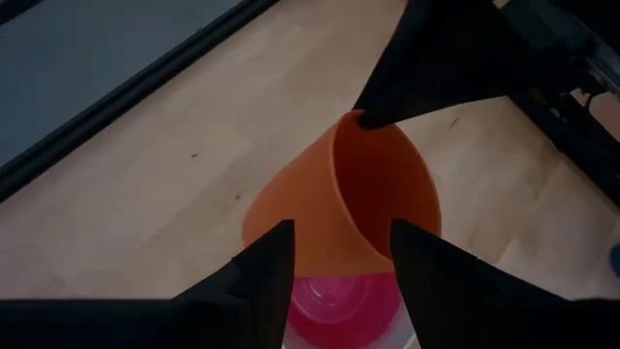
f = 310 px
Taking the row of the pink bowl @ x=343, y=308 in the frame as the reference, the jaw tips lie above it.
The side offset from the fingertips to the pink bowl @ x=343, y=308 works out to 2.1 centimetres to the right.
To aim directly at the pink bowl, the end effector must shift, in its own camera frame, down.
